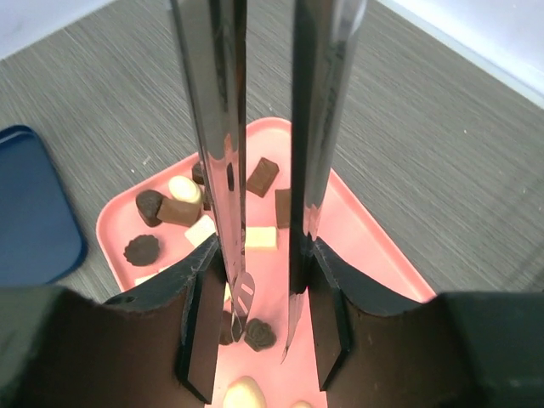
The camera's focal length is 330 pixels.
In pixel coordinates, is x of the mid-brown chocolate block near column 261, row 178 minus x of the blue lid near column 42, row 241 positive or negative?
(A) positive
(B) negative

(A)

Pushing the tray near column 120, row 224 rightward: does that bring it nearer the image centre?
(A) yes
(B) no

(A)

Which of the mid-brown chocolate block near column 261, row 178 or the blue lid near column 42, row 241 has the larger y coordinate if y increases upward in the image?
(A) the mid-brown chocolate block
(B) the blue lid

(A)

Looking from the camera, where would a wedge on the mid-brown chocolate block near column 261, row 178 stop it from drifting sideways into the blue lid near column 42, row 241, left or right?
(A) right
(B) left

(B)

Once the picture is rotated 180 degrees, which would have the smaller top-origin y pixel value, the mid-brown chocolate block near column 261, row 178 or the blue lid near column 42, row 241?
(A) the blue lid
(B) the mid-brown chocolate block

(A)

